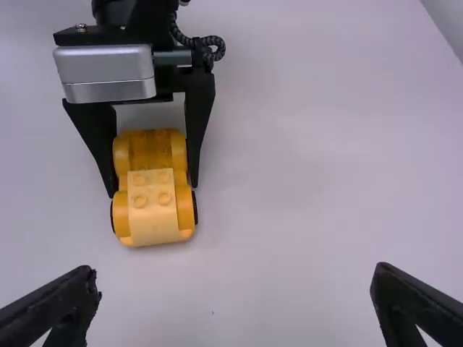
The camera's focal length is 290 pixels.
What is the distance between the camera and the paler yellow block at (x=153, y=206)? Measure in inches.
7.5in
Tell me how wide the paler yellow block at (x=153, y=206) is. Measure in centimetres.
4.9cm
